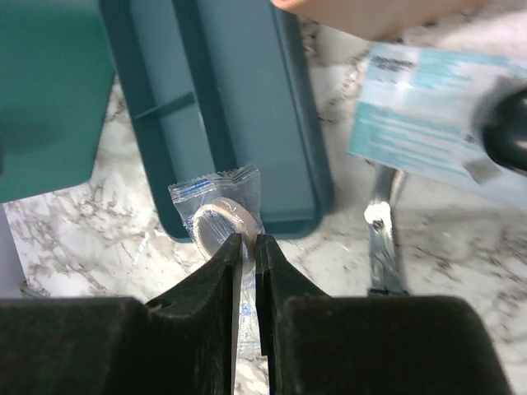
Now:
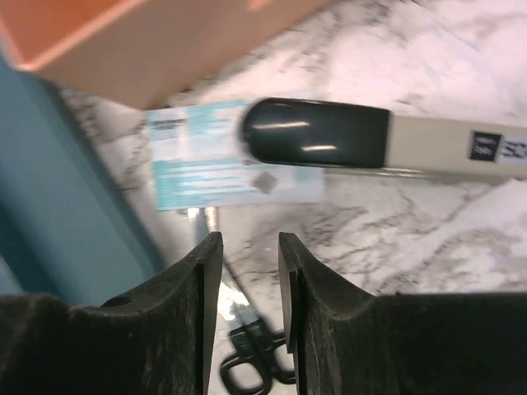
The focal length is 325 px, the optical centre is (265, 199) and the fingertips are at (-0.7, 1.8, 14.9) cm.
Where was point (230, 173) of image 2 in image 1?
[443, 144]
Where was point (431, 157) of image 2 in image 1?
out of view
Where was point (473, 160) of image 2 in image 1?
out of view
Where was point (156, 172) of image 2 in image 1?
[358, 113]
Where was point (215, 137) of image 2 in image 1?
[443, 95]
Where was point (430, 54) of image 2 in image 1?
out of view
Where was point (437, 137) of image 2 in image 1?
out of view
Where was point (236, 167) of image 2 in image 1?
[454, 140]
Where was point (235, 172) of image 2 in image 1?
[450, 145]
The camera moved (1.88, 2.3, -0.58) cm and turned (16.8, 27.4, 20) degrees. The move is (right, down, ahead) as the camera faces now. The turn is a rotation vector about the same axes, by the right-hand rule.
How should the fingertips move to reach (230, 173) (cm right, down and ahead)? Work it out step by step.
In image 1: (443, 144)
Lens distortion: small
With the camera's turn undone = (443, 144) rotated by (-16.8, -27.4, -20) degrees = (263, 216)
Disparity in y = 216 − 173 = 43 px
Pixels from centre = 216 − 199 = 17 px
Depth = (focal length × move down − pixels from centre × move ahead) ÷ disparity = (325 × 2.3 − 17 × (-0.58)) ÷ 43 = (747.5 − (-9.86)) ÷ 43 = 757.36 ÷ 43 = 17.6 cm
Right of the camera = (x − centre x) × depth ÷ focal length = (230 − 265) × 17.6 ÷ 325 = -1.9 cm
Down from the camera = (y − centre y) × depth ÷ focal length = (173 − 199) × 17.6 ÷ 325 = -1.4 cm
Offset = (right, down, depth) − fingertips = (-1.9, -1.4, 17.6) − (-0.7, 1.8, 14.9) = (-1.2, -3.2, 2.7) cm
Is that point where the fingertips would close? no
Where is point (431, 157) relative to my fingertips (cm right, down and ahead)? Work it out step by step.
In image 1: out of view, so can't triangulate
Estimated depth ≈ 14.1 cm
Right of the camera = (x − centre x) × depth ÷ focal length = (431 − 265) × 14.1 ÷ 325 = 7.2 cm
Down from the camera = (y − centre y) × depth ÷ focal length = (157 − 199) × 14.1 ÷ 325 = -1.8 cm
Offset = (right, down, depth) − fingertips = (7.2, -1.8, 14.1) − (-0.7, 1.8, 14.9) = (7.9, -3.6, -0.8) cm
Is that point where the fingertips would close? no
